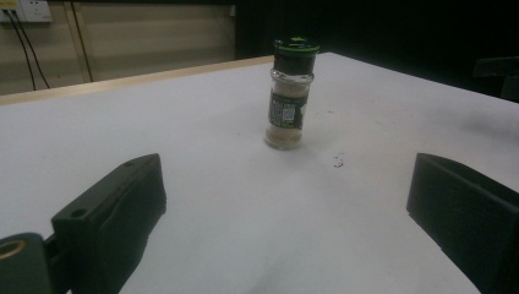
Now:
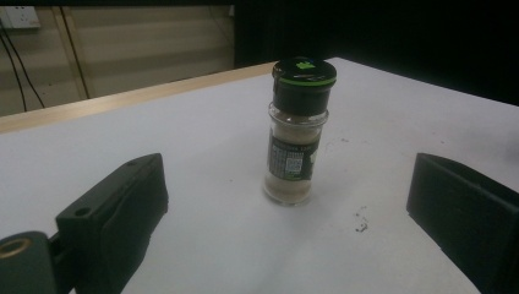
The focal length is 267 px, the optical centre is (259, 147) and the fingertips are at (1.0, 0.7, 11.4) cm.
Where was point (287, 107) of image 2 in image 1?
[284, 68]
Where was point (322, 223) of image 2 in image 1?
[309, 161]
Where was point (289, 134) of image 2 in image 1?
[285, 90]
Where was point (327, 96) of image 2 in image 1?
[313, 61]
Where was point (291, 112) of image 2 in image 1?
[287, 72]
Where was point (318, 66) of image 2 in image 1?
[308, 41]
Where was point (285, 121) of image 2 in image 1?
[283, 80]
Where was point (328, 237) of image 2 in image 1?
[313, 169]
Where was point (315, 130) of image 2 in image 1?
[304, 87]
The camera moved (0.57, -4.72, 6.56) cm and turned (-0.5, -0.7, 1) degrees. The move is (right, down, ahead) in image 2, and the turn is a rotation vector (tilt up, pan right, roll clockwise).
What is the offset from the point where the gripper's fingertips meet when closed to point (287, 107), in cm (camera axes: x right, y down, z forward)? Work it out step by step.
Same point in image 1: (284, 68)
Lens distortion: small
Without the rotation = (284, 68) rotated by (0.5, 0.7, -1) degrees = (286, 65)
Parallax in y = 65 − 107 = -42 px
Pixels from centre = 65 − 147 = -82 px
Depth = (focal length × move down − pixels from centre × move ahead) / parallax = (267 × (-4.72) − (-82) × 6.56) / (-42) = (-1260.24 − (-537.92)) / (-42) = -722.32 / (-42) = 17.2 cm
Right of the camera = (x − centre x) × depth / focal length = (287 − 259) × 17.2 / 267 = 1.8 cm
Down from the camera = (y − centre y) × depth / focal length = (107 − 147) × 17.2 / 267 = -2.6 cm
From the fingertips = (right, down, depth) − fingertips = (1.8, -2.6, 17.2) − (1.0, 0.7, 11.4) = (0.8, -3.3, 5.8) cm
Would the fingertips close on that exact spot? no
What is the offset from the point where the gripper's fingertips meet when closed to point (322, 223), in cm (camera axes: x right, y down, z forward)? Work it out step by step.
Same point in image 1: (309, 161)
Lens distortion: small
Without the rotation = (309, 161) rotated by (0.5, 0.7, -1) degrees = (313, 158)
Parallax in y = 158 − 223 = -65 px
Pixels from centre = 158 − 147 = 11 px
Depth = (focal length × move down − pixels from centre × move ahead) / parallax = (267 × (-4.72) − 11 × 6.56) / (-65) = (-1260.24 − 72.16) / (-65) = -1332.4 / (-65) = 20.5 cm
Right of the camera = (x − centre x) × depth / focal length = (322 − 259) × 20.5 / 267 = 4.8 cm
Down from the camera = (y − centre y) × depth / focal length = (223 − 147) × 20.5 / 267 = 5.8 cm
From the fingertips = (right, down, depth) − fingertips = (4.8, 5.8, 20.5) − (1.0, 0.7, 11.4) = (3.8, 5.1, 9.1) cm
Would the fingertips close on that exact spot? no
